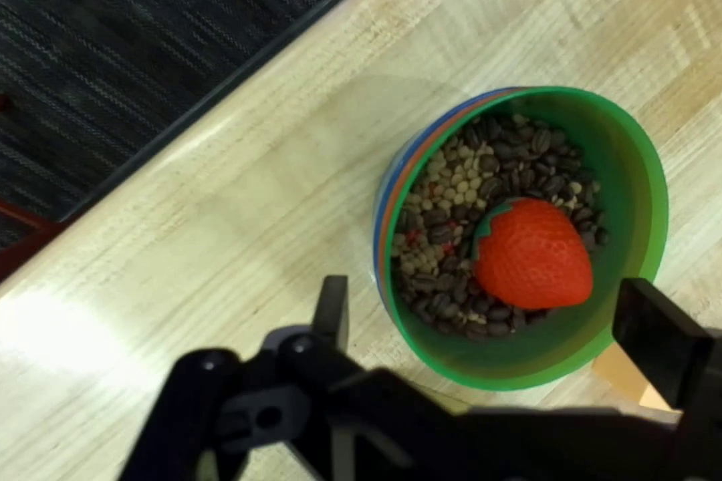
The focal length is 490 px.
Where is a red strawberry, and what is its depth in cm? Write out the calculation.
Location: (532, 257)
Endpoints: (472, 253), (588, 253)
Apparent size = 588 - 472 = 116 px
Physical size ~ 4.5 cm
Distance = focal length * physical size / apparent size = 490 * 4.5 / 116 = 19.0 cm
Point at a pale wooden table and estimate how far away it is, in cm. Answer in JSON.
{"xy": [265, 168], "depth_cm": 20.9}
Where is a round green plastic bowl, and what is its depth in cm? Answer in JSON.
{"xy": [624, 180], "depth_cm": 21.5}
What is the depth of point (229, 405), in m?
0.10
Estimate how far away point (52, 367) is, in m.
0.21
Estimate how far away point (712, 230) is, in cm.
29.3
